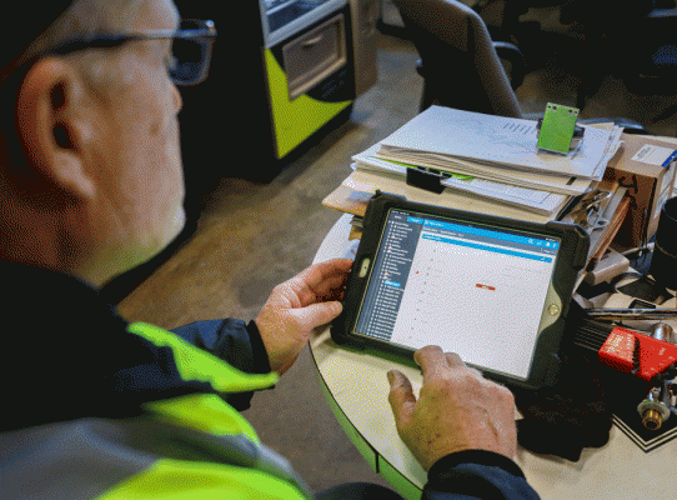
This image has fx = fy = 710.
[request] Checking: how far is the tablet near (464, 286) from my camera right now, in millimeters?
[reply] Its depth is about 728 mm.
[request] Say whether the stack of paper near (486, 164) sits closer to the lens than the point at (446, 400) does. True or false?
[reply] false
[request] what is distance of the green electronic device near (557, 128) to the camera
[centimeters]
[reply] It's about 86.8 cm away.
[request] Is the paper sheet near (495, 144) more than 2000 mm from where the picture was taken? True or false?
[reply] false
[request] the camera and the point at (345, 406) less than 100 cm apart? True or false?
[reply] true
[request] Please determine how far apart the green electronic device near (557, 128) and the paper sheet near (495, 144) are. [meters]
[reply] I get 0.078 m.
